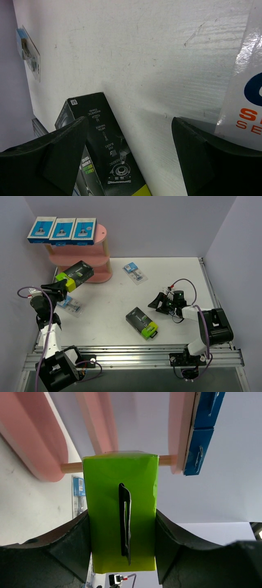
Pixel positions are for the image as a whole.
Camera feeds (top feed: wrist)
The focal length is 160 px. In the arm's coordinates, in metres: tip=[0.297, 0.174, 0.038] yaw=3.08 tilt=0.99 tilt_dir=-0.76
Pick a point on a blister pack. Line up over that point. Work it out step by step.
Blister pack: pixel (245, 81)
Going straight down, the gripper lands at: (152, 109)
Offset right in the picture ≈ 0.078 m
Offset up in the picture ≈ 0.042 m
Picture right, in the arm's axes = (cos(yaw), sin(yaw)) = (cos(3.08), sin(3.08)) = (-0.998, 0.062)
Picture up, in the arm's axes = (-sin(yaw), cos(yaw)) = (-0.062, -0.998)
Move = offset right × picture right + offset up × picture up = 0.078 × (-0.998, 0.062) + 0.042 × (-0.062, -0.998) = (-0.080, -0.037) m
Target = tip + move = (0.297, 0.174) + (-0.080, -0.037) = (0.217, 0.137) m
Length of the move = √((-0.080)² + (-0.037)²) = 0.088 m
Lined up before moving (within 0.02 m)? 0.088 ≥ 0.02, so no
